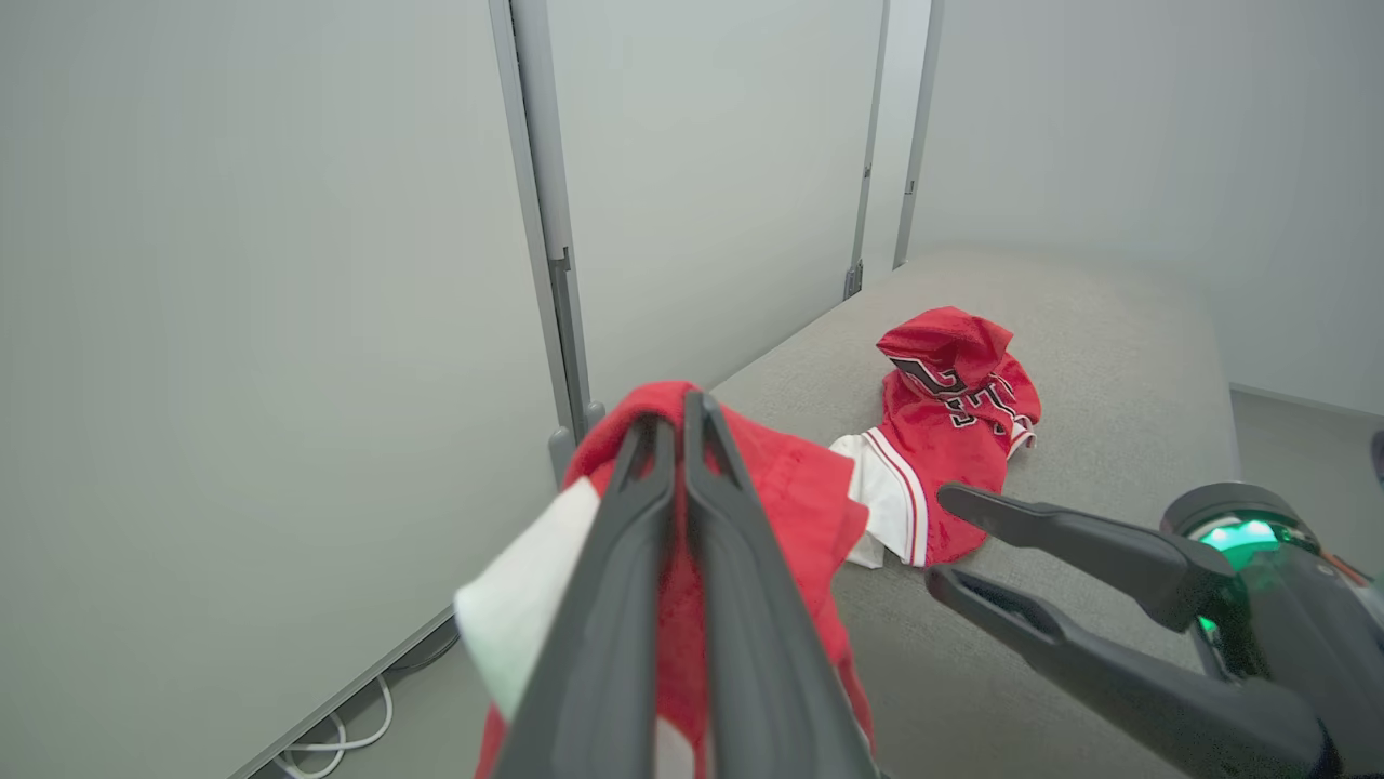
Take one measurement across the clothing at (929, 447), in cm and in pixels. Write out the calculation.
Physical size ≈ 23.7 cm
Opposite edges: (877, 566), (987, 320)
Apparent size = √((987 - 877)² + (566 - 320)²) = 269 px
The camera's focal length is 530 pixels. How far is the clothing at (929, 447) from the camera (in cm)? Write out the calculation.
Depth = focal length · physical size / apparent size = 530 · 23.7 / 269 = 46.7 cm
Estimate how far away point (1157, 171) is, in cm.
105.2
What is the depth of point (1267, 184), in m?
0.947
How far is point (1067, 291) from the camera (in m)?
0.885
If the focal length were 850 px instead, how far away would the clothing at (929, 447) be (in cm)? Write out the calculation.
Depth = focal length · physical size / apparent size = 850 · 23.7 / 269 = 74.9 cm
